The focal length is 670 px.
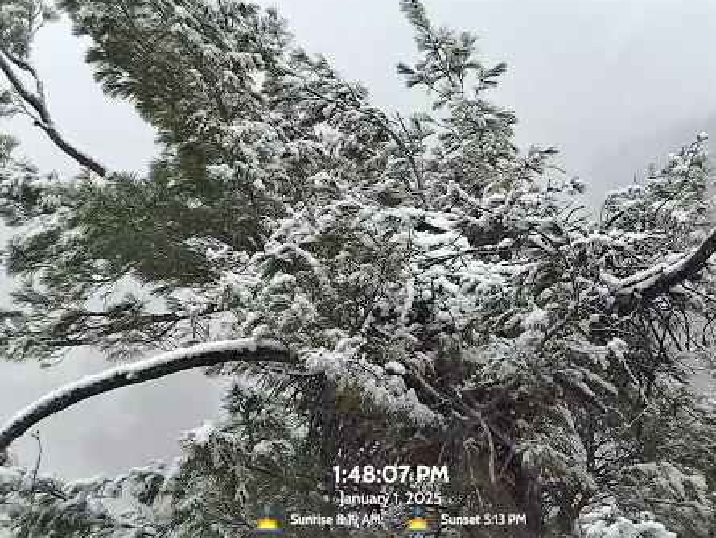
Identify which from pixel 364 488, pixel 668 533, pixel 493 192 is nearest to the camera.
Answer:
pixel 668 533

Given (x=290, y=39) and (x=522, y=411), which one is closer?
(x=522, y=411)

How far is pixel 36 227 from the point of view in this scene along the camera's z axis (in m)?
4.13

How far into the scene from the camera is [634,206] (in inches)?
129

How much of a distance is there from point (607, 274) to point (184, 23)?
276 centimetres

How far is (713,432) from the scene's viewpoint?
3380 millimetres

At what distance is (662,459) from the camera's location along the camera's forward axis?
3407 mm

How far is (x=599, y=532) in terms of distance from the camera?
2.24 meters

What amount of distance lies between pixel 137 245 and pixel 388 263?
1.62 meters

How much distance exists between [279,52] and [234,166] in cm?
98

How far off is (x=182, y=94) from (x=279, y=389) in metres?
1.98

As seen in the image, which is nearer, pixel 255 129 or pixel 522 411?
pixel 522 411

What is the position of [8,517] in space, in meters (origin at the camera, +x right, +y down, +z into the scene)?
(-1.67, 1.19, 3.32)

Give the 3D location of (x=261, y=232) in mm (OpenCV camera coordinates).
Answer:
(-558, -210, 3921)

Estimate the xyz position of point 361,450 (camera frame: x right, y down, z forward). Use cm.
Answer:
(2, 86, 323)

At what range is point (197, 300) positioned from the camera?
10.5ft

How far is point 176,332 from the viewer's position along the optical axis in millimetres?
4079

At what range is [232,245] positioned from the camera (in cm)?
401

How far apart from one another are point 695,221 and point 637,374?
82 cm

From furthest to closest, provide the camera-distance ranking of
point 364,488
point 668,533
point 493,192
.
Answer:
point 493,192
point 364,488
point 668,533

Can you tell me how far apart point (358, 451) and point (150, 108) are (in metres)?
2.50

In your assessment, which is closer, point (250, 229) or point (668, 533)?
point (668, 533)

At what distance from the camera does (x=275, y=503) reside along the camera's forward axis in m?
3.18
